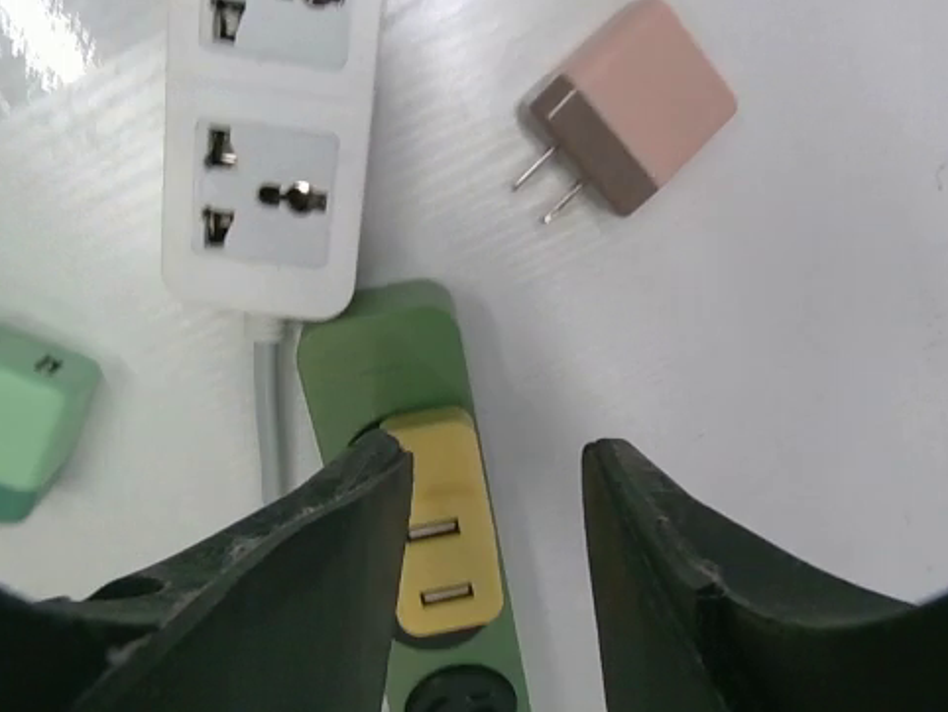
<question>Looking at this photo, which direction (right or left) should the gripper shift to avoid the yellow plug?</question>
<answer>Right</answer>
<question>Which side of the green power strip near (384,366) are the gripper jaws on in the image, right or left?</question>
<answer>Right</answer>
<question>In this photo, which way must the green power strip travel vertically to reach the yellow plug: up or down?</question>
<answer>Down</answer>
